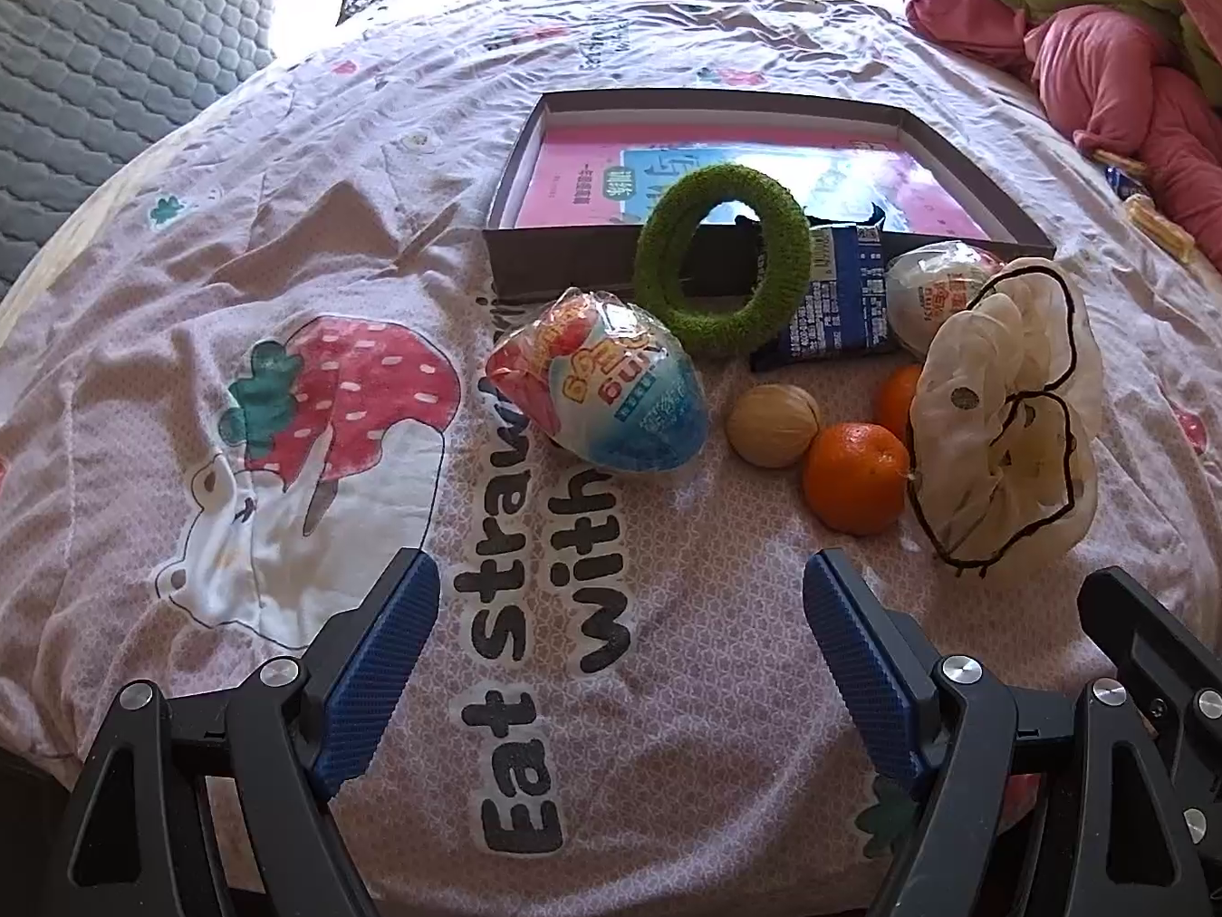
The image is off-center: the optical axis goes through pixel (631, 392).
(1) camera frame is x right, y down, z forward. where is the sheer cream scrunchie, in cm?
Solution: (12.4, 0.5, 15.2)
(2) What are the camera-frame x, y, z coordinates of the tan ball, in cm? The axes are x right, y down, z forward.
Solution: (5.0, 0.6, 18.7)
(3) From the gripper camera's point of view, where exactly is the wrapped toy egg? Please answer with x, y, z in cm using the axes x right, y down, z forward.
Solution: (-0.6, -0.7, 16.6)
